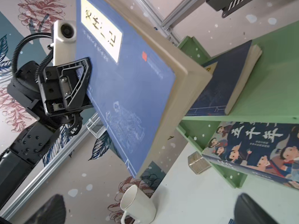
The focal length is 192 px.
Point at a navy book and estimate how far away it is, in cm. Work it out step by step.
Pixel: (226, 80)
Opposite edges: (202, 116), (240, 44)
Size in pixels = √((240 − 202)² + (116 − 44)²) = 81 px
Physical size ≈ 13.5 cm
Distance from the camera = focal length × physical size / size in pixels = 192 × 13.5 / 81 = 32.0 cm
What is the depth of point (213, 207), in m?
0.52
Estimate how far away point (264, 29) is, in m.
0.62
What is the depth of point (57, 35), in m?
0.30
